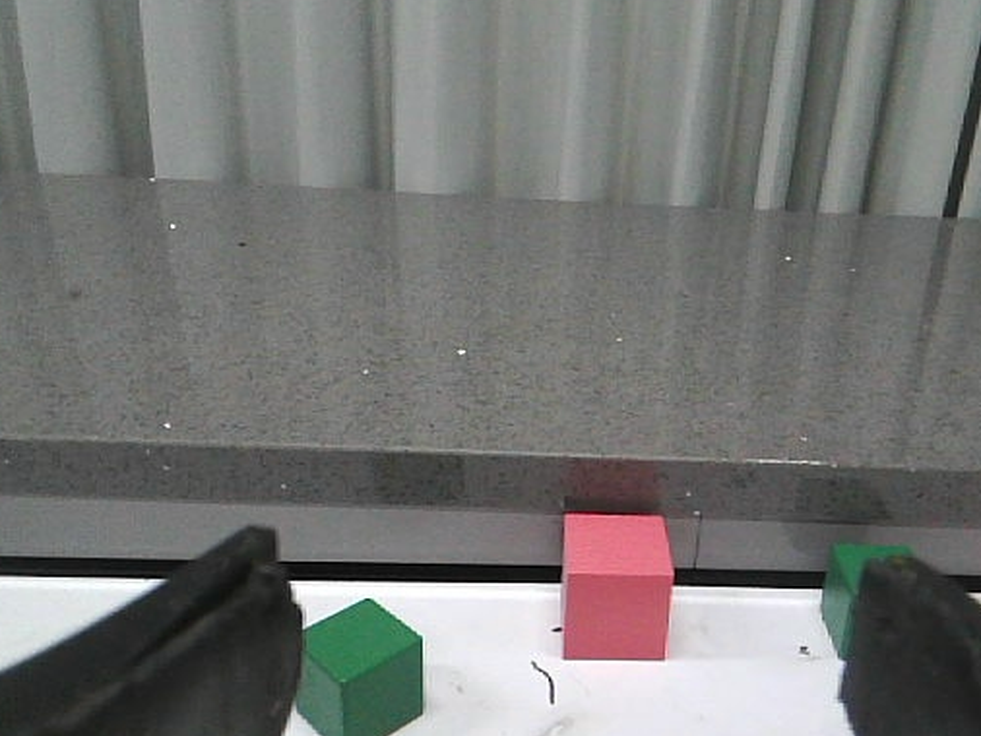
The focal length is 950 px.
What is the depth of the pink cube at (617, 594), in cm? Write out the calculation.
True span: about 8.2 cm
Edges: (617, 516), (617, 659)
Span in pixels = 659 - 516 = 143 px
Depth = focal length * true span / span in pixels = 950 * 8.2 / 143 = 54.5 cm
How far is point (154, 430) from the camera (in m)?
0.566
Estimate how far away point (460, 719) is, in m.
0.499
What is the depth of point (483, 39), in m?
1.089
